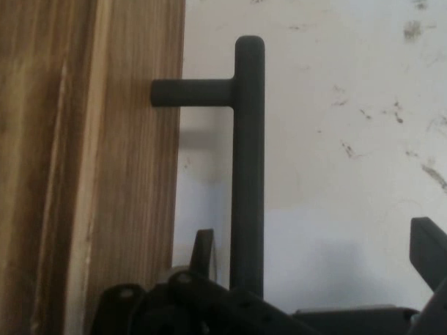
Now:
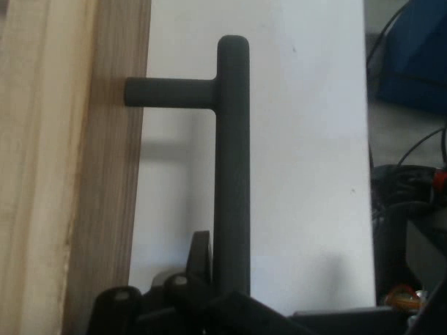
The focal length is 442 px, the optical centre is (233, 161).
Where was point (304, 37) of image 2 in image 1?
out of view
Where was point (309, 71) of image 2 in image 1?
out of view
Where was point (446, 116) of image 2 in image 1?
out of view
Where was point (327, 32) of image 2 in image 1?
out of view
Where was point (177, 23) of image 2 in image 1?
out of view
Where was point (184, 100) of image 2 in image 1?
moved
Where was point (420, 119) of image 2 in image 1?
out of view
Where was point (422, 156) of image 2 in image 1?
out of view
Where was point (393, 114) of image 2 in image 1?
out of view
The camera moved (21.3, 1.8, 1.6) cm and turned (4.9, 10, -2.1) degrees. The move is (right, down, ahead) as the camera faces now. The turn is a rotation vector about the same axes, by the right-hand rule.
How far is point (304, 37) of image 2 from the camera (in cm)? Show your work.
Match in image 1: out of view, so can't triangulate
Depth ≈ 29.3 cm
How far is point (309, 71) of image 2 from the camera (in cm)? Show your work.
Match in image 1: out of view, so can't triangulate
Depth ≈ 28.6 cm
